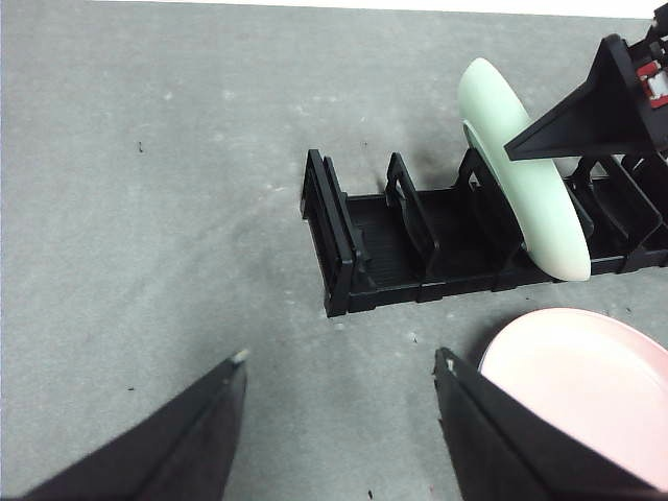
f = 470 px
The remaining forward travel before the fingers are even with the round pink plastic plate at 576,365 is 0.238 m.
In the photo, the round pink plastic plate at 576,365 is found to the right of the gripper.
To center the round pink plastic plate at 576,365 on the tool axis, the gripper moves 0.197 m right and 0.160 m down.
